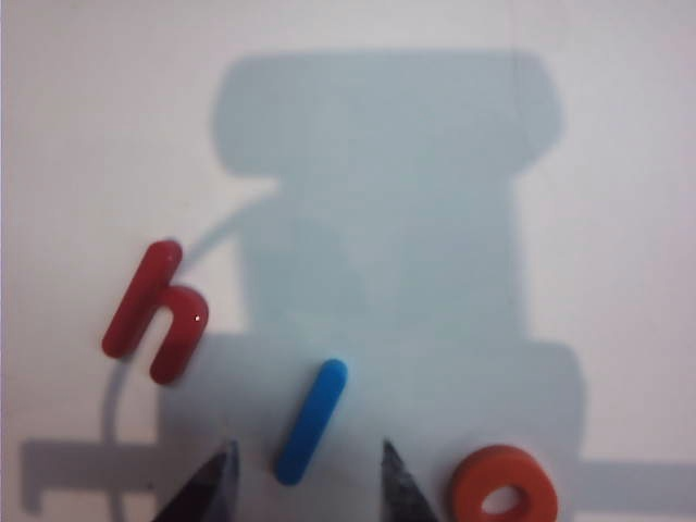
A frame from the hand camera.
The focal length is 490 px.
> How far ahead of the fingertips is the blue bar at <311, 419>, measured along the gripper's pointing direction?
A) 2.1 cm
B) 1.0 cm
A)
